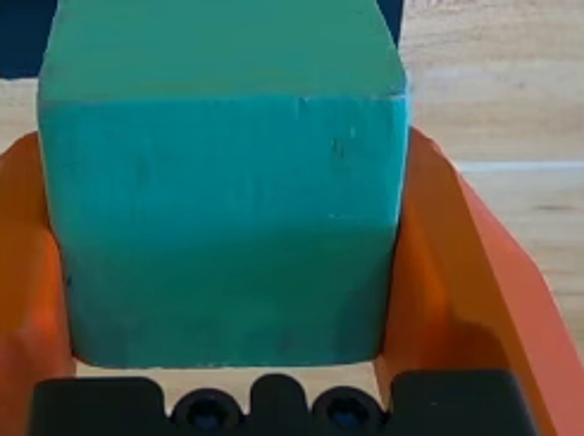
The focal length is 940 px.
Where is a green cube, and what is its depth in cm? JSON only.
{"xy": [218, 158], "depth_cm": 10.6}
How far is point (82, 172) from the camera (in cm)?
10.7
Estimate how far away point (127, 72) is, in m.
0.107
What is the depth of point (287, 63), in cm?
10.7
